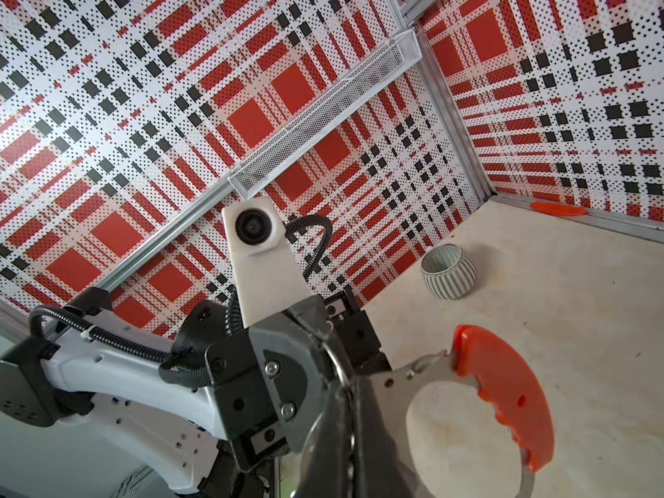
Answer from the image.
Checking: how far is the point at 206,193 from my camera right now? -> 24.2 inches
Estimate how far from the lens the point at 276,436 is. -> 6.5 inches
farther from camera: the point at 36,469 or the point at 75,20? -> the point at 36,469
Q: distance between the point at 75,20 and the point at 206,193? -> 13.3 inches
